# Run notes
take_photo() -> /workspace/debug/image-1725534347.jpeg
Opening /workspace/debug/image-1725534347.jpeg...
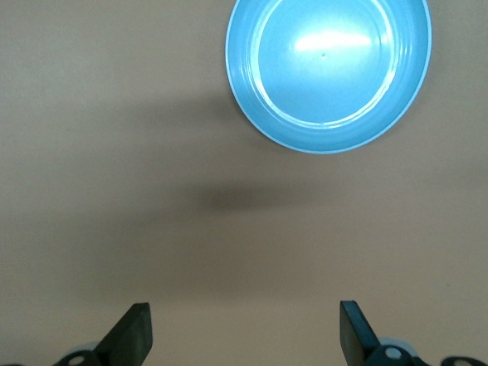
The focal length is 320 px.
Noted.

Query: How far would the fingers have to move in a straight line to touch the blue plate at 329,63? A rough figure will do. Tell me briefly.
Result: Looks like 262 mm.
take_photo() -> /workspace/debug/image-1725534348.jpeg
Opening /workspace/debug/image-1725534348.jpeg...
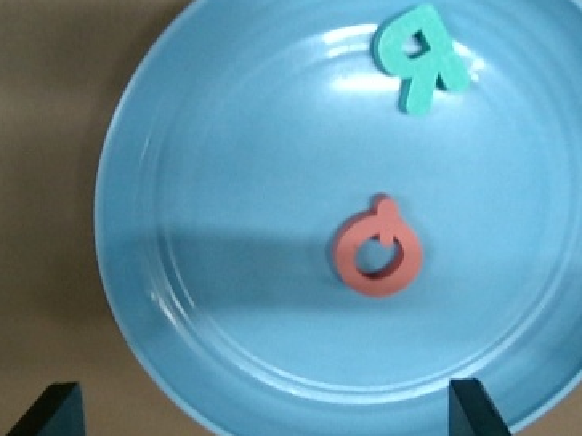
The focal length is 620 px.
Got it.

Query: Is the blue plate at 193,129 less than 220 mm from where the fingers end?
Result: Yes
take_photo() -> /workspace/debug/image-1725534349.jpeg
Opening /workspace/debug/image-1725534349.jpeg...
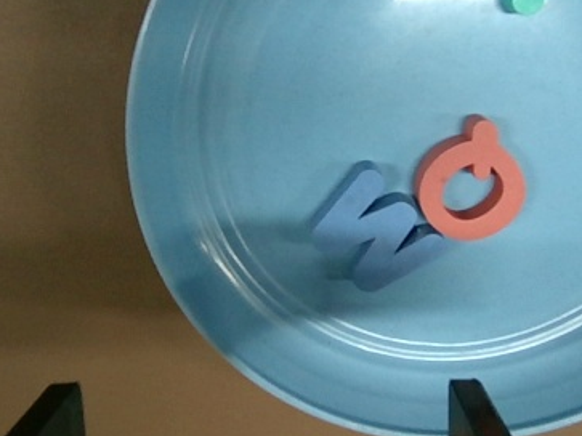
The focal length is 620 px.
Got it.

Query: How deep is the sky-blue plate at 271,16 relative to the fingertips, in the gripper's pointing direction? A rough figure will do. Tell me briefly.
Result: Looks like 21 mm.
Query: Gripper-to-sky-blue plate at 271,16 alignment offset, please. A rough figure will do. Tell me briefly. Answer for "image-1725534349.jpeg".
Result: Go 1 mm to the right and 99 mm up.
